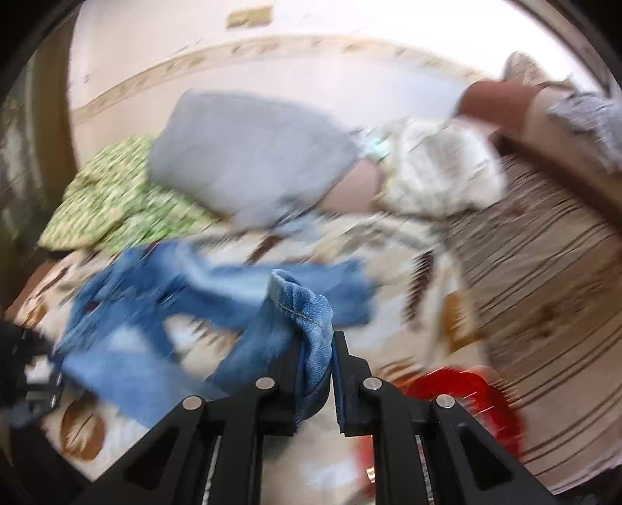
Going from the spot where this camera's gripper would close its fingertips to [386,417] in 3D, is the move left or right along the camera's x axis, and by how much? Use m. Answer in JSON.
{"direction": "right", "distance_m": 0.019}

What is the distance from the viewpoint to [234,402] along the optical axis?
0.064m

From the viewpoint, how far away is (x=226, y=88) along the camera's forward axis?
0.655 metres

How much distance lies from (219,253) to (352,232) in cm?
31.5

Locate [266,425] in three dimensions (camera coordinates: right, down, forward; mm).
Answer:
(-15, 47, 62)

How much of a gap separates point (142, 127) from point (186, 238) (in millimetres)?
745

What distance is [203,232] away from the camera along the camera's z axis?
556 millimetres

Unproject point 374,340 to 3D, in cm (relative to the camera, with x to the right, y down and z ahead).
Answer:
(9.2, 10.2, 35.0)

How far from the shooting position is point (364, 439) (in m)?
0.233

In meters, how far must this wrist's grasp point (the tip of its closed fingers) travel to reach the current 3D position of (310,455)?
0.196

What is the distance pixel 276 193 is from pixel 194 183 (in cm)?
21.7

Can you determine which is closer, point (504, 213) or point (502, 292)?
point (502, 292)

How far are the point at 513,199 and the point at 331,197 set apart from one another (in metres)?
0.472

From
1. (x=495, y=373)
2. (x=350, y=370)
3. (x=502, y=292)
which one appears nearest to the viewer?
(x=350, y=370)

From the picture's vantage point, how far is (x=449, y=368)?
0.831 feet

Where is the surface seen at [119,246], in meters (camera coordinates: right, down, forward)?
(-0.523, -0.074, 0.479)

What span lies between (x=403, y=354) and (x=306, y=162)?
1.501 ft

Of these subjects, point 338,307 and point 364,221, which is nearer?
point 338,307

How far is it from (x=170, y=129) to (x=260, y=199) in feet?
1.429

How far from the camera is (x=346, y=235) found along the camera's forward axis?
563 mm

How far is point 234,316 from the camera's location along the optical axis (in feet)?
1.117

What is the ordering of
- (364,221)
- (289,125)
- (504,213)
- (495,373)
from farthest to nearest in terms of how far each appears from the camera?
(364,221) > (289,125) > (504,213) > (495,373)

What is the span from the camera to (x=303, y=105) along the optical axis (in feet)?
1.659

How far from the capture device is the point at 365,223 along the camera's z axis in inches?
23.86

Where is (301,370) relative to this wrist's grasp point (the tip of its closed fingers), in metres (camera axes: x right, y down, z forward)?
(-0.006, 0.000, -0.045)

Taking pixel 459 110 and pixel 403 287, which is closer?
pixel 403 287

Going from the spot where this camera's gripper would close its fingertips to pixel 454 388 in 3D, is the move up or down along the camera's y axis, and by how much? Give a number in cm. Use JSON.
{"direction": "down", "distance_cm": 11.8}
